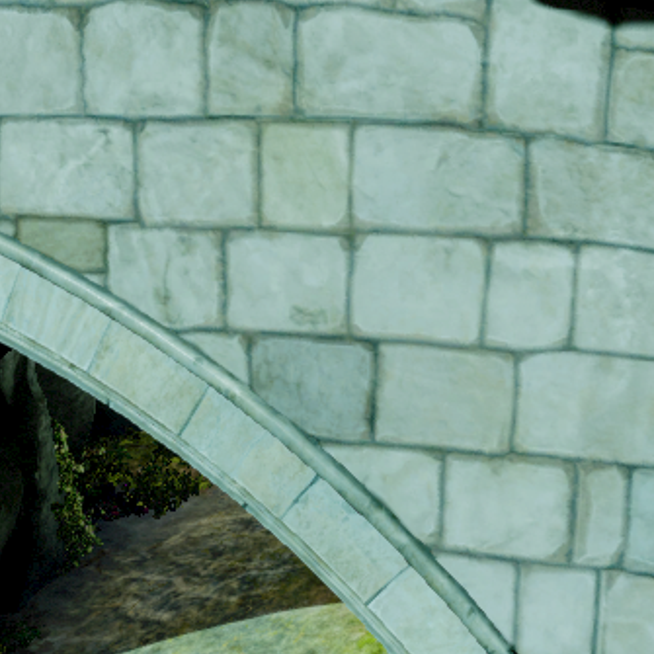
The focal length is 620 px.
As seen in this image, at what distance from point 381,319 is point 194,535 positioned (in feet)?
35.4

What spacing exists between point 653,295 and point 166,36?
2.16 meters

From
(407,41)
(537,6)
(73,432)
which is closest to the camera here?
(537,6)

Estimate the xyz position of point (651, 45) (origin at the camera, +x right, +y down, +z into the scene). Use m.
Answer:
(1.15, -1.00, 2.05)

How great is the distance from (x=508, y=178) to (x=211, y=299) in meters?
1.30

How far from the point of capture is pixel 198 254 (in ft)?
8.85

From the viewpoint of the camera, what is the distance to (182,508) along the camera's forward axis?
13.6m

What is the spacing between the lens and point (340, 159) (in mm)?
2463

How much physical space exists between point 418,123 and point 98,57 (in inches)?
53.4

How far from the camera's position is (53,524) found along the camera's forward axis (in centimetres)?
1063

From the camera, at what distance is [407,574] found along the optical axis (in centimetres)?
254

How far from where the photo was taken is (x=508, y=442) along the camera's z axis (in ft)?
7.78

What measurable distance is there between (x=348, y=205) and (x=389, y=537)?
1.32m

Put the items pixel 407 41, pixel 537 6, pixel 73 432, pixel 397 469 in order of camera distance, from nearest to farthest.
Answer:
1. pixel 537 6
2. pixel 407 41
3. pixel 397 469
4. pixel 73 432

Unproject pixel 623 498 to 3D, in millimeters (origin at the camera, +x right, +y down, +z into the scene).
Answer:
(1139, 661, 2234)

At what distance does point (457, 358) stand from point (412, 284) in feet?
1.12

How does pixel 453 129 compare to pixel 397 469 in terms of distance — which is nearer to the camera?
pixel 453 129

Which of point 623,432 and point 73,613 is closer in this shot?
point 623,432

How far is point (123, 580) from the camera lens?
10.6 metres

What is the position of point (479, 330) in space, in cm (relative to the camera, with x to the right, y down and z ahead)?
(60, 2, 236)

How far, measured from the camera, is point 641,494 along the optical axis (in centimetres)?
221

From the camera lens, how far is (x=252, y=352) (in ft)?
8.77

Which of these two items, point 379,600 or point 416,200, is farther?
point 379,600
